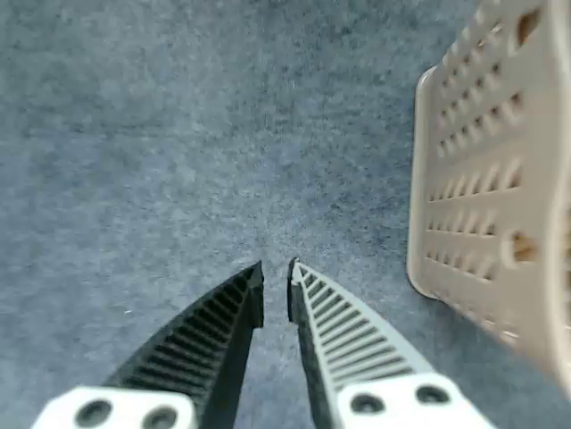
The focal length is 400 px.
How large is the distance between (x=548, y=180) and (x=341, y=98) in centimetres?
16.4

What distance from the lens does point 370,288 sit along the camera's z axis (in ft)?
0.820

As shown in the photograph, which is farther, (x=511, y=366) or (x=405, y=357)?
(x=511, y=366)

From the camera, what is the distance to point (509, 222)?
129mm

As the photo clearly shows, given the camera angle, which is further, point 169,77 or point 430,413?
point 169,77

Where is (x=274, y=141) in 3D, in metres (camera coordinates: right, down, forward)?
(-0.007, -0.047, 0.258)

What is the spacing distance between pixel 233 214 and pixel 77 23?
16.7 cm

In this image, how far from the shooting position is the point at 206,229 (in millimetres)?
260

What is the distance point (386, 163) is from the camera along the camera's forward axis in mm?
252

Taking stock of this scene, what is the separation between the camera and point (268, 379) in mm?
253

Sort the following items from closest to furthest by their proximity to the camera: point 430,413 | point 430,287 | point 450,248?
point 430,413 → point 450,248 → point 430,287

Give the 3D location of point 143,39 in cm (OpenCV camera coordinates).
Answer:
(-9.4, -11.5, 26.8)

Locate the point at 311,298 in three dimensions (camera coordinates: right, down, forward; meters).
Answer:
(0.008, 0.024, 0.115)

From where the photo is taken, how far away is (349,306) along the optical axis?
10.8 centimetres

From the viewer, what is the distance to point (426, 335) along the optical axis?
0.246 meters

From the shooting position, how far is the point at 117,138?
26.7cm

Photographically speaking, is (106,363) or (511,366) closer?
(511,366)

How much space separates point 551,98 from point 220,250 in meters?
0.195

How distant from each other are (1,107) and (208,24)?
0.500 feet

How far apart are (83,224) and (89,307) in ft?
0.177

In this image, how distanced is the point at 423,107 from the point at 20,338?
29.9 cm

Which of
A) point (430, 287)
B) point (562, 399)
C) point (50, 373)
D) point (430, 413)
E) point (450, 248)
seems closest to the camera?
point (430, 413)

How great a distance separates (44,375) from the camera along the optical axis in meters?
0.265
